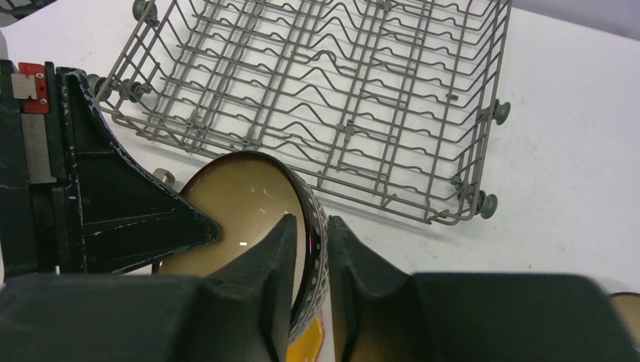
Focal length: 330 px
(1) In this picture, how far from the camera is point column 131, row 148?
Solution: 44.9 cm
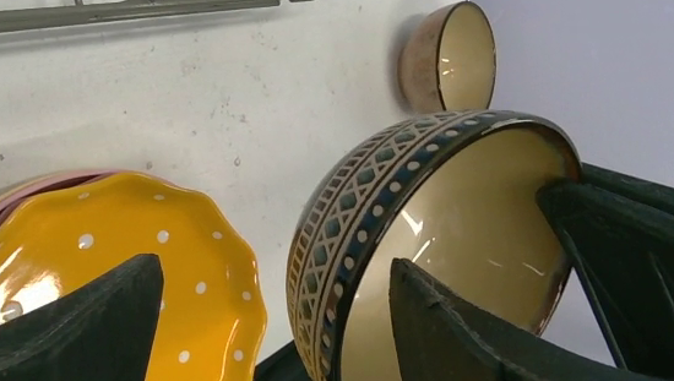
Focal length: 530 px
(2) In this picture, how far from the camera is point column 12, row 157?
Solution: 28.3 cm
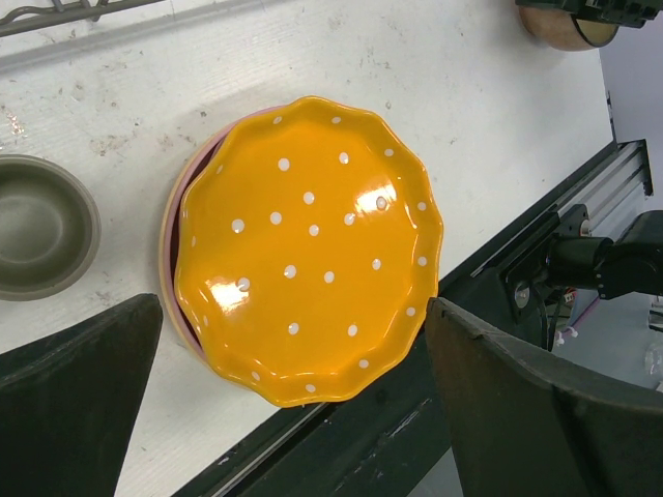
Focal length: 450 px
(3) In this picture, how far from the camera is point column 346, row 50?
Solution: 36.9 cm
